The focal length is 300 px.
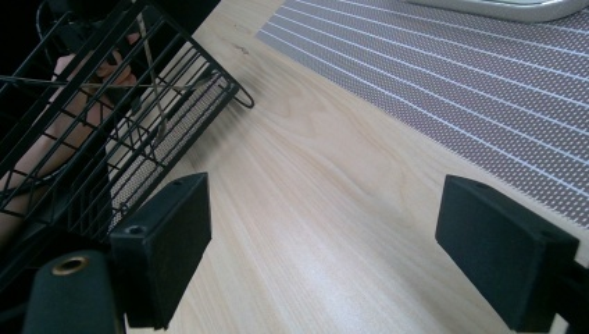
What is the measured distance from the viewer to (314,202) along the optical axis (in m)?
0.209

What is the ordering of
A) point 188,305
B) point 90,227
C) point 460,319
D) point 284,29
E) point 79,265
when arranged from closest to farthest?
point 79,265 → point 460,319 → point 188,305 → point 90,227 → point 284,29

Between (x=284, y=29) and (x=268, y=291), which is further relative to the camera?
(x=284, y=29)

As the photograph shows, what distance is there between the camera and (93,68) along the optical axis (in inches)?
8.46

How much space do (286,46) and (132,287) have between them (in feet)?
0.978

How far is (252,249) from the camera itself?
0.221 meters

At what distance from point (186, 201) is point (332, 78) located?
0.665 feet

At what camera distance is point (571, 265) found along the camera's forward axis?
63 millimetres

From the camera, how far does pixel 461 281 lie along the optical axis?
140mm

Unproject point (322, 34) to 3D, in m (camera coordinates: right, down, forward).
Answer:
(0.028, -0.128, 0.292)

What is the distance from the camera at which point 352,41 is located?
263 millimetres

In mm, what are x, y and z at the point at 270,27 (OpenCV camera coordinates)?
(-29, -167, 362)

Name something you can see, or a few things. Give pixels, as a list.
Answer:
- caddy (118, 132)

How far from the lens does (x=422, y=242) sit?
0.157 meters

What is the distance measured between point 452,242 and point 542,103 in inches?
4.43

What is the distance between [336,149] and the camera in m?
0.218

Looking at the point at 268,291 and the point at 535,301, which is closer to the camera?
the point at 535,301

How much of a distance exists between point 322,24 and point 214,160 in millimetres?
173
